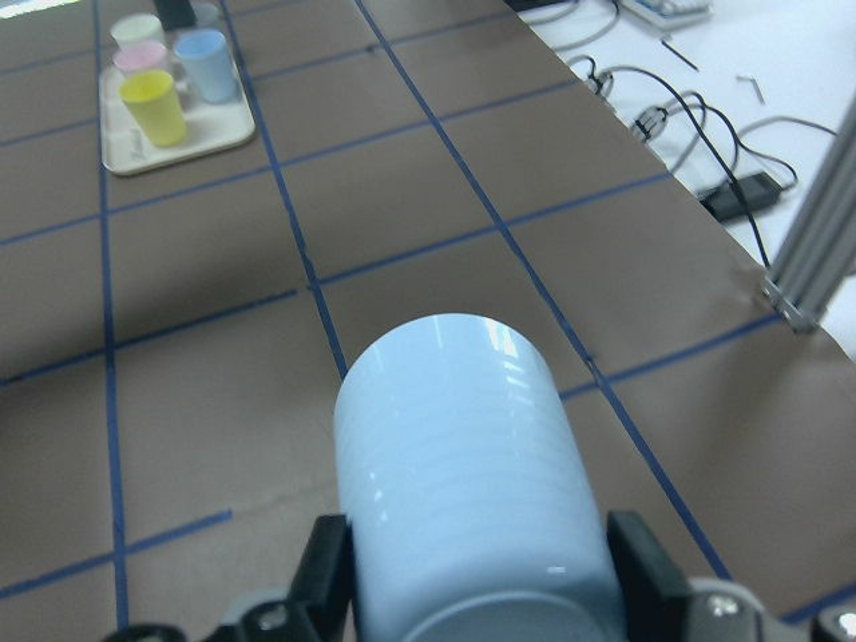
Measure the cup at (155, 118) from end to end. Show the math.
Actual size ≈ 10.7 cm
Edge pixels: (142, 72), (163, 147)
Apparent size = sqrt((163 - 142)^2 + (147 - 72)^2) = 78 px
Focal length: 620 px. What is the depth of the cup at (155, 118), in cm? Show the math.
Distance from the camera = focal length * actual size / apparent size = 620 * 10.7 / 78 = 85.1 cm
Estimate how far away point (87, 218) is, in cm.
84.2
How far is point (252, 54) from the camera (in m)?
1.076
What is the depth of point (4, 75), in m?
1.098
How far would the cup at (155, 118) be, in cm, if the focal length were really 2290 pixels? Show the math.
Distance from the camera = focal length * actual size / apparent size = 2290 * 10.7 / 78 = 314.1 cm
